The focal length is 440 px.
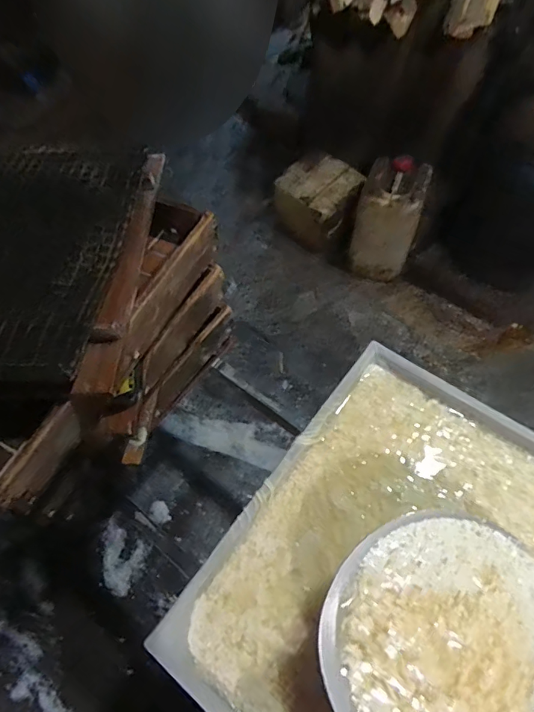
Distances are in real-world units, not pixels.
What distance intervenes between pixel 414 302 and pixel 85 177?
136.8 cm

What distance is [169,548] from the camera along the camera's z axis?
1.340m

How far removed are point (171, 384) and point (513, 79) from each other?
1.706 m

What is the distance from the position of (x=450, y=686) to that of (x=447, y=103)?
1.923 meters

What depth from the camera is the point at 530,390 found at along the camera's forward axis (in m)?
1.577

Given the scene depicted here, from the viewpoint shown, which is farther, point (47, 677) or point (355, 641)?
point (47, 677)

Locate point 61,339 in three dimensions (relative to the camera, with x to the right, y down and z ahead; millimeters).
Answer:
(-286, -23, 619)

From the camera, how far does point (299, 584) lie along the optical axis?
0.603m

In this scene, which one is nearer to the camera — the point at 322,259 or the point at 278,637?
the point at 278,637

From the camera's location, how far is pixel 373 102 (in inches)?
69.38

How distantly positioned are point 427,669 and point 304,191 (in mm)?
1706

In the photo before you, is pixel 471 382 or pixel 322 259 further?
pixel 322 259

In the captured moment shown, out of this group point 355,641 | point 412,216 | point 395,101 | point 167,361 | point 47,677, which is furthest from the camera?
point 395,101

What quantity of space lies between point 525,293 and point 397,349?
22.77 inches

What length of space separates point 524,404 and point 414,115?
120.4cm

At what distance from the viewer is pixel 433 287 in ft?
5.889

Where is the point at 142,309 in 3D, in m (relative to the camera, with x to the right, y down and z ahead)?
(-0.192, -0.072, 0.686)

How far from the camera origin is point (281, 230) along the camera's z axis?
190.5 centimetres

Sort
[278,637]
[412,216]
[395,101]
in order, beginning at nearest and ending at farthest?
[278,637] → [412,216] → [395,101]

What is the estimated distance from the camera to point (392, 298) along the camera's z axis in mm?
1815

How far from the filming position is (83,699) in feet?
3.819

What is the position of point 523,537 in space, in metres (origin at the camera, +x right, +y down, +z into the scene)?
(0.350, 0.248, 0.607)
